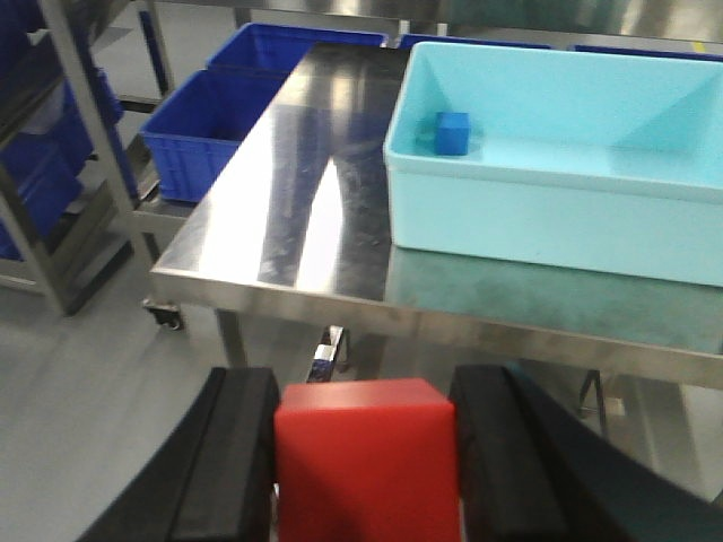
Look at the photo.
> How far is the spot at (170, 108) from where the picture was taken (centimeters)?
121.7
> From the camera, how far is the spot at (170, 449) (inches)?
3.4
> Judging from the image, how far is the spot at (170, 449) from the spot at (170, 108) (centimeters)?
124.4
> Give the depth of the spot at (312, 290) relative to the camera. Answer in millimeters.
472
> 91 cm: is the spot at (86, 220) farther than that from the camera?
Yes.
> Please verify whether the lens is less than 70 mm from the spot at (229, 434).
No.
